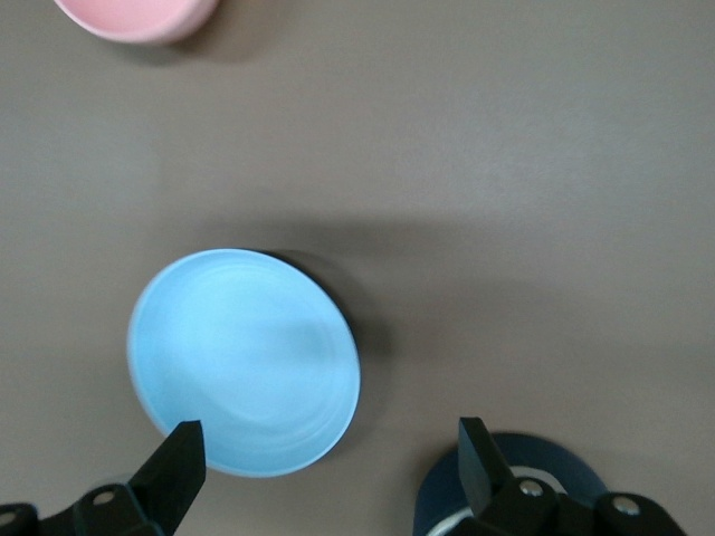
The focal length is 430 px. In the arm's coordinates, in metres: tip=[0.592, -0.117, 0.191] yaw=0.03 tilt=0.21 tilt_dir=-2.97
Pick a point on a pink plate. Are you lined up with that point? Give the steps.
Pink plate: pixel (125, 21)
Going straight down, the gripper lands at: (392, 309)
Gap right in the image ~ -0.202 m
Gap up in the image ~ 0.227 m
Image right, in the arm's axes = (cos(yaw), sin(yaw)) = (cos(0.03), sin(0.03)) = (1.000, 0.030)
Image up, in the arm's axes = (-sin(yaw), cos(yaw)) = (-0.030, 1.000)
Move = gap right * image right + gap up * image up = -0.202 * (1.000, 0.030) + 0.227 * (-0.030, 1.000) = (-0.209, 0.221) m
New position = tip + move = (0.592, -0.117) + (-0.209, 0.221) = (0.383, 0.104) m
Length of the move = sqrt((-0.209)**2 + 0.221**2) = 0.304 m
Lined up (within 0.02 m)? 0.304 >= 0.02, so no
